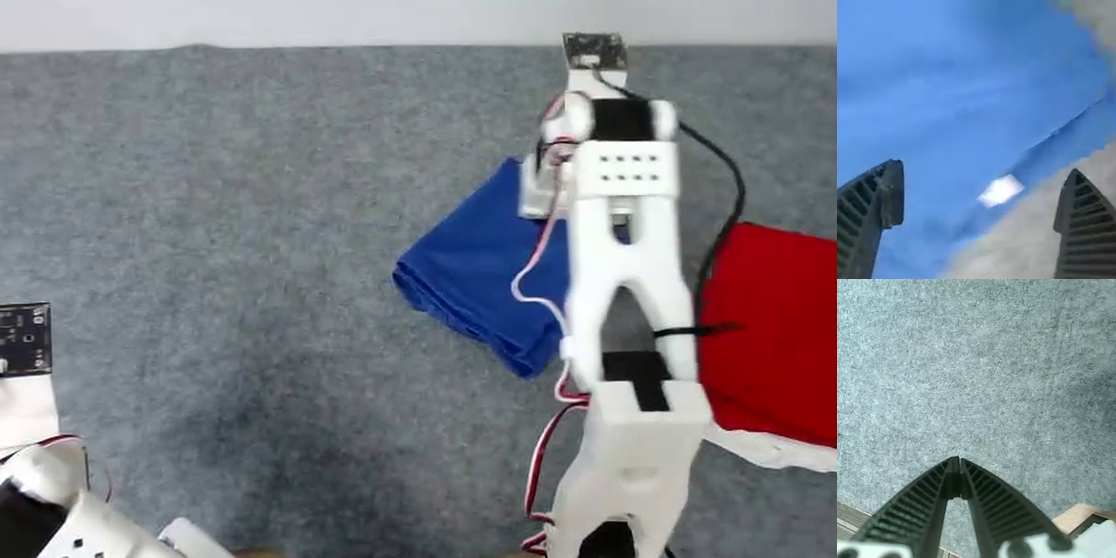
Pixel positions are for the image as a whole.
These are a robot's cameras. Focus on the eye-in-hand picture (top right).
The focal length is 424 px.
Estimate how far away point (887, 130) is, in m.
0.215
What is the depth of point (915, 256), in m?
0.229
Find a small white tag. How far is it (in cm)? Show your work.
Position in the image: (1001, 190)
Edge pixels: (983, 203), (1016, 179)
Span in the image = √((1016 − 983)² + (203 − 179)²) = 41 px
Physical span ≈ 2.1 cm
Depth = focal length × physical span / span in the image = 424 × 2.1 / 41 = 21.7 cm
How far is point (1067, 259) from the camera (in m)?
0.091
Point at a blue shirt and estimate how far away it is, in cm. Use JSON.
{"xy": [895, 67], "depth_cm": 20.9}
